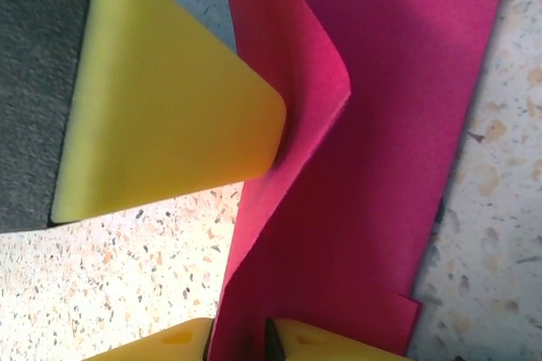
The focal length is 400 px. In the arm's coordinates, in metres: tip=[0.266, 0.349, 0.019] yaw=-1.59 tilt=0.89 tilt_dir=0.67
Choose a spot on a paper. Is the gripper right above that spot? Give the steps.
Paper: pixel (333, 227)
Where the gripper would land: (242, 338)
Gap right in the image ≈ 0.021 m
Gap up in the image ≈ 0.025 m
Image right, in the arm's axes = (cos(yaw), sin(yaw)) = (cos(-1.59), sin(-1.59)) = (-0.019, -1.000)
Image up, in the arm's axes = (-sin(yaw), cos(yaw)) = (1.000, -0.019)
Move = gap right × image right + gap up × image up = 0.021 × (-0.019, -1.000) + 0.025 × (1.000, -0.019) = (0.025, -0.021) m
Goal = tip + move = (0.266, 0.349) + (0.025, -0.021) = (0.291, 0.328) m
Distance to move = √(0.025² + (-0.021)²) = 0.033 m
Lined up (within 0.02 m)? 0.033 ≥ 0.02, so no
